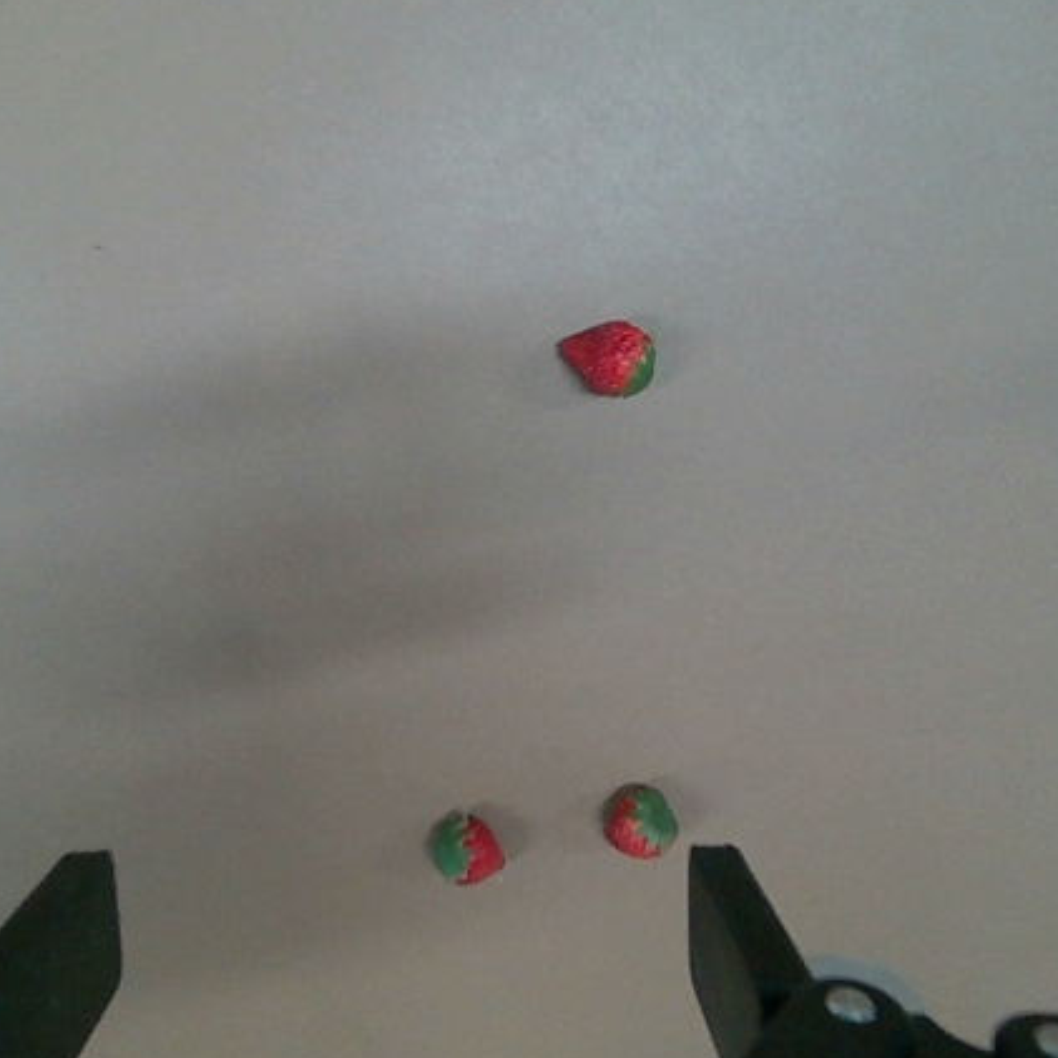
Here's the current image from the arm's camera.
What's the actual width across the red strawberry @ column 644, row 828, in inches? Digits only.

1.4

How far back from the lens is the red strawberry @ column 644, row 828, in inches? Digits only.

18.2

